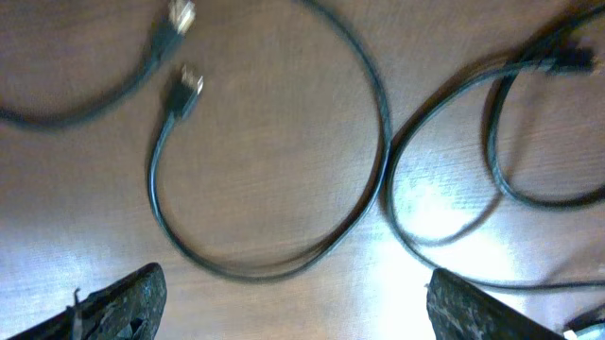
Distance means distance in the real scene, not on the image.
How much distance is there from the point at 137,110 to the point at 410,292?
24.0 cm

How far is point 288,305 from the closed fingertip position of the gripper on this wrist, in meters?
0.171

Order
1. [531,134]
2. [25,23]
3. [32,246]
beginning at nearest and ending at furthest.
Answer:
[25,23]
[531,134]
[32,246]

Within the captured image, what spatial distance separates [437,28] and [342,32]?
0.055 metres

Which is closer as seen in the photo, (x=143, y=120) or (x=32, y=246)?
(x=143, y=120)

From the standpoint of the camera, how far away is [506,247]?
233mm

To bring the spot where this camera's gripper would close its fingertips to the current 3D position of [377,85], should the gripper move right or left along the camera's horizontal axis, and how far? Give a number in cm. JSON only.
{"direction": "right", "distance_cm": 4.7}

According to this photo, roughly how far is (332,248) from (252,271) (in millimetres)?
63

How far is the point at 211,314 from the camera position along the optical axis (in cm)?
24.9

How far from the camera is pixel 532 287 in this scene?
249 mm

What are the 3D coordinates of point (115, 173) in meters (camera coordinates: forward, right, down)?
(0.201, -0.122, 0.003)

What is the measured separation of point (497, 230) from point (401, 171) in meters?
0.093

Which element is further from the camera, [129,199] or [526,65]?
[129,199]

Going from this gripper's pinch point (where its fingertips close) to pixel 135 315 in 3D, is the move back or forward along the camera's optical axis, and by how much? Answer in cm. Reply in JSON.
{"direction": "back", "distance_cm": 1.7}

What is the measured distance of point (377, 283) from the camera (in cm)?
24.2

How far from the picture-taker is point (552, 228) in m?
0.227

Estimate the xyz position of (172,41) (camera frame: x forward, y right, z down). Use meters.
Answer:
(0.172, -0.072, -0.072)

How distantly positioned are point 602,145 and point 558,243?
3.08 inches

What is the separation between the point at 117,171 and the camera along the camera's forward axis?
0.201 meters

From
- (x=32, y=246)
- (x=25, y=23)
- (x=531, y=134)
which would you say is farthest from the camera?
(x=32, y=246)

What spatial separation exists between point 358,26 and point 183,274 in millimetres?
211

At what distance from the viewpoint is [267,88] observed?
18.4cm

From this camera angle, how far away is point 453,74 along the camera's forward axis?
0.603 feet

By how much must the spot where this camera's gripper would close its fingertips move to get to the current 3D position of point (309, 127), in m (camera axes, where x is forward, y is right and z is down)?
(0.099, 0.006, -0.061)

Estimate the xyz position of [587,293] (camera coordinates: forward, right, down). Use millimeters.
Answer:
(252, 238, 103)

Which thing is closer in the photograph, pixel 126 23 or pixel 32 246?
pixel 126 23

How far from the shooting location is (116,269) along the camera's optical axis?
0.754 ft
